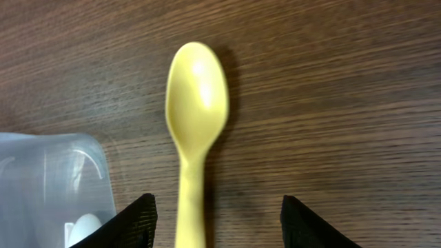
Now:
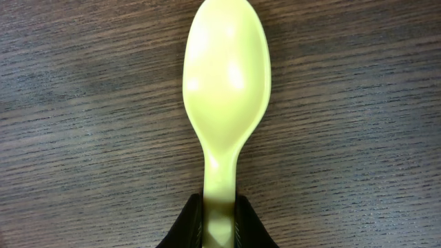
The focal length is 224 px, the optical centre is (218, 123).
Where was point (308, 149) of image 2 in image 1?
[400, 187]
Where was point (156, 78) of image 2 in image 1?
[260, 116]
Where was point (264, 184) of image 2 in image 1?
[353, 215]
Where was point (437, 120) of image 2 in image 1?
out of view
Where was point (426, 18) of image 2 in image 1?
out of view
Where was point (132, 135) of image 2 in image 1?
[237, 161]
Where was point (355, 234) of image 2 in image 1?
out of view
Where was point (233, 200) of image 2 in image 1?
on the gripper
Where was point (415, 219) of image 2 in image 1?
out of view
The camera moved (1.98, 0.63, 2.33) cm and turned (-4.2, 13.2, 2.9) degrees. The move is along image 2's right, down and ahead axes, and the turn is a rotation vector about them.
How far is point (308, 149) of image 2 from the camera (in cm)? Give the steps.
Match in image 1: (400, 187)
Lens distortion: small
With the camera's turn undone = (400, 187) rotated by (4.2, -13.2, -2.9) degrees = (327, 155)
Parallax in x = 327 - 308 = 19 px
Pixels from centre = 327 - 218 = 109 px
Depth = (focal length * move right - pixels from centre * move ahead) / parallax = (224 * 1.98 - 109 * 2.33) / 19 = (443.52 - 253.97) / 19 = 189.55 / 19 = 10.0 cm
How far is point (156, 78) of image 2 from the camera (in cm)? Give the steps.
Match in image 1: (260, 116)
Lens distortion: small
With the camera's turn undone = (260, 116) rotated by (4.2, -13.2, -2.9) degrees = (207, 99)
Parallax in x = 207 - 156 = 51 px
Pixels from centre = 207 - 218 = -11 px
Depth = (focal length * move right - pixels from centre * move ahead) / parallax = (224 * 1.98 - (-11) * 2.33) / 51 = (443.52 - (-25.63)) / 51 = 469.15 / 51 = 9.2 cm
